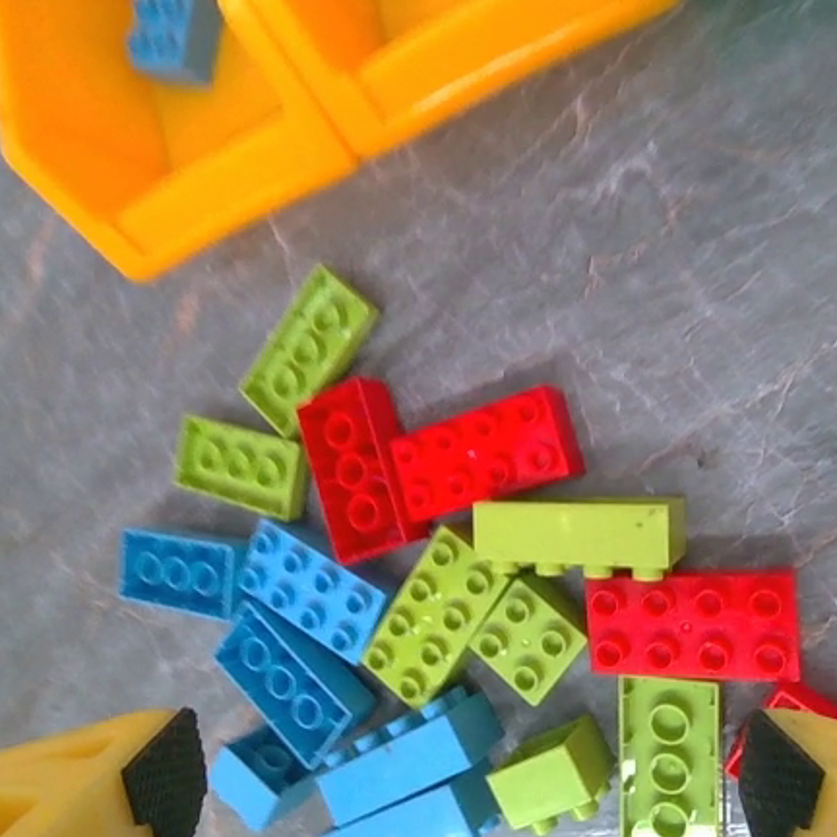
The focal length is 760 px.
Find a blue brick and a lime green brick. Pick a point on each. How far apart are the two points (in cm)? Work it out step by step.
Blue brick: at (440, 741), depth ~ 25.9 cm
Lime green brick: at (667, 715), depth ~ 24.7 cm
Gap across the image ~ 7.6 cm
Depth gap = 25.9 - 24.7 = 1.2 cm
Total distance = sqrt(gap across the image**2 + depth gap**2) = sqrt(7.6**2 + 1.2**2) = 7.7 cm
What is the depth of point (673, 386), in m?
0.255
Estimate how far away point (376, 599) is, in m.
0.280
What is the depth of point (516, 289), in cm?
27.9
